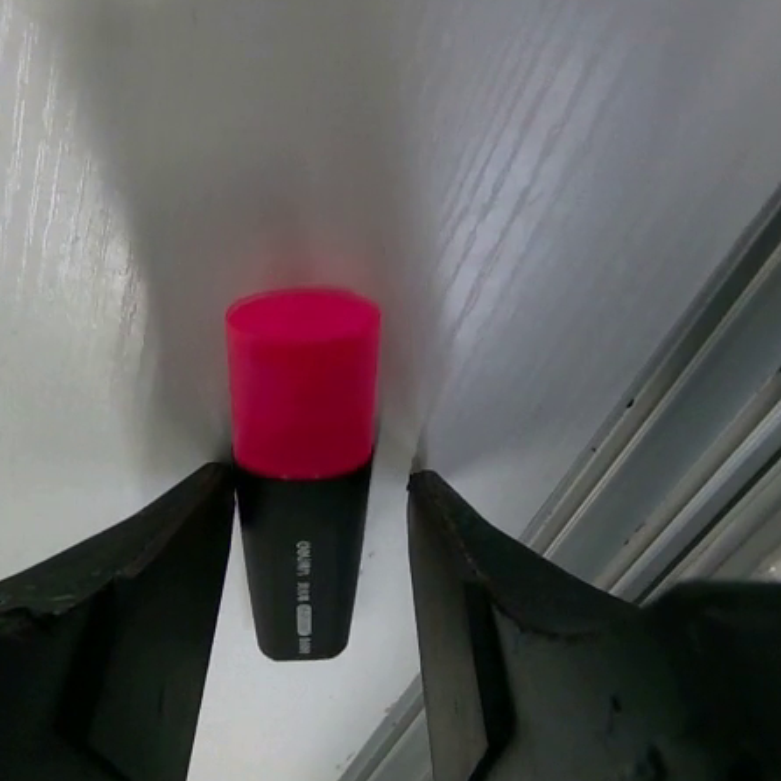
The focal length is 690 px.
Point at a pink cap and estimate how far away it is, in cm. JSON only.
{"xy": [302, 345], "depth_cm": 11.0}
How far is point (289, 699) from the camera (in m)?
0.21
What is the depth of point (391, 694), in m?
0.21
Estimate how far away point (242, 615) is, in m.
0.18
